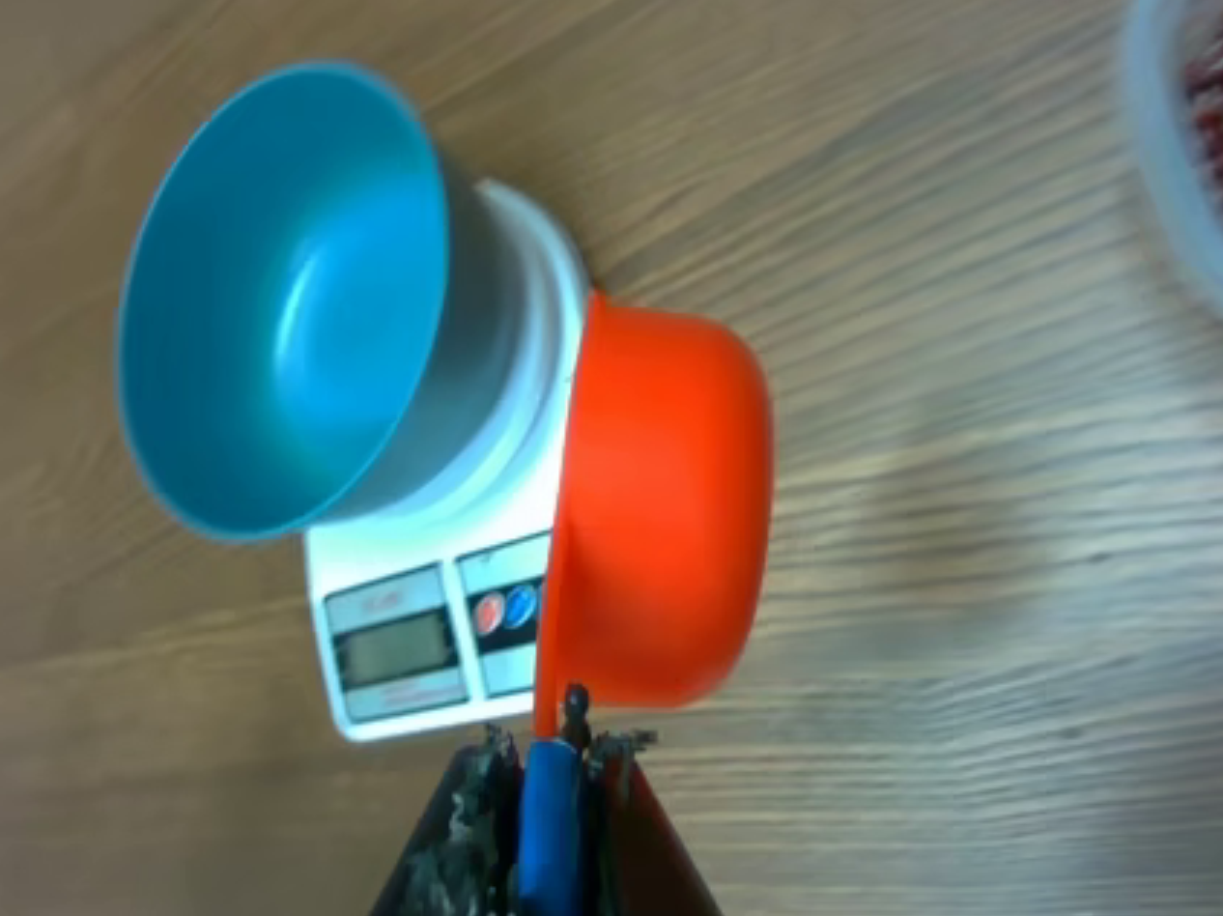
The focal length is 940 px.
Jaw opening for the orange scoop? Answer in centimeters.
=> around 2.8 centimeters
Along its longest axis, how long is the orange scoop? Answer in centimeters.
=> around 5.4 centimeters
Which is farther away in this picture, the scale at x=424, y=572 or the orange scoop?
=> the scale
